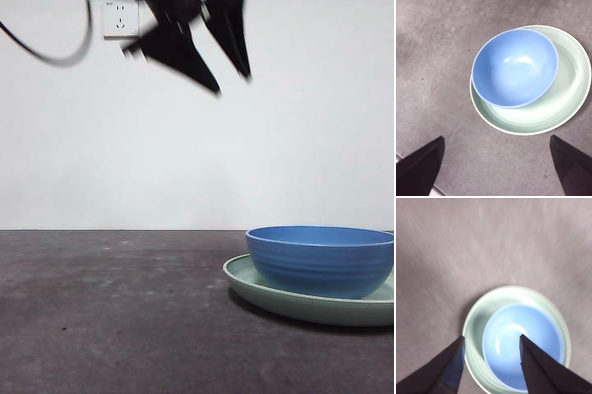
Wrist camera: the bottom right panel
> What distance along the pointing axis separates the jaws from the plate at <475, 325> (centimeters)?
around 18.7cm
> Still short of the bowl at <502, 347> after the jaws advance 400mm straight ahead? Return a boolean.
false
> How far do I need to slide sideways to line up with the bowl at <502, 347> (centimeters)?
1.6cm to the right
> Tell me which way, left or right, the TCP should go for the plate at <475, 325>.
left
